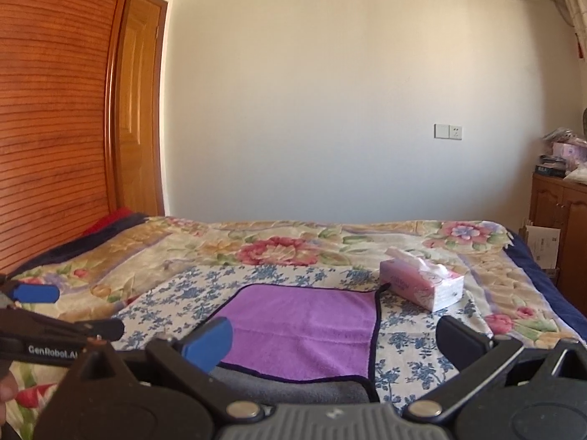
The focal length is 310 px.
Q1. Would the pink tissue pack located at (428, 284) be too wide to fit between fingers spread 20 cm apart?
[A] Yes [B] No
A1. B

Q2. Which horizontal direction should the pink tissue pack be moved so that it is in the centre of the image, not off to one side?
[A] right [B] left
A2. B

